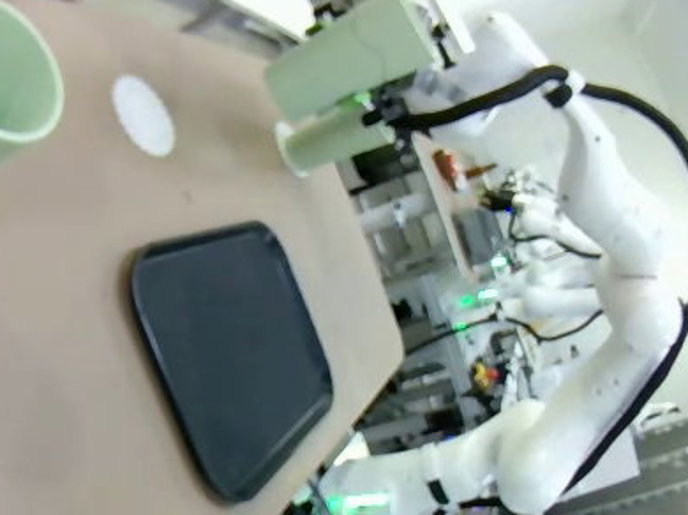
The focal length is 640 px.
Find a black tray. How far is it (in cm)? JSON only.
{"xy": [233, 346], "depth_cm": 69.1}
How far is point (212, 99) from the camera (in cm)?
81.6
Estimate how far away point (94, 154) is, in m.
0.574
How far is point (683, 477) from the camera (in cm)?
398.3
